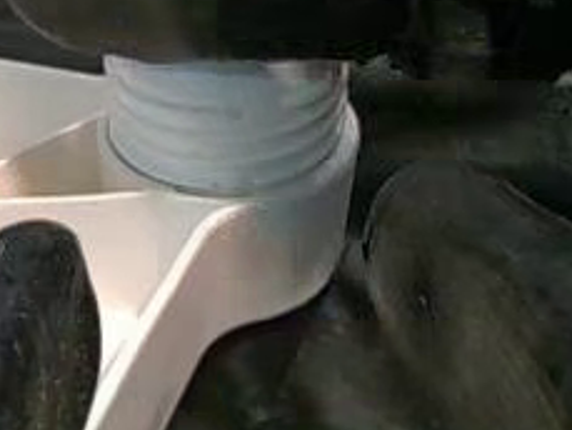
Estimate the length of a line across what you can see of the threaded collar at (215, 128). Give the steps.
Actual span ≈ 5.2 cm
Opposite edges: (103, 125), (358, 132)
Apparent span = √((358 − 103)² + (132 − 125)²) = 255 px
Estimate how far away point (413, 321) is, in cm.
9.4
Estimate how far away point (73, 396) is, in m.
0.09
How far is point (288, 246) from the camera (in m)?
0.20
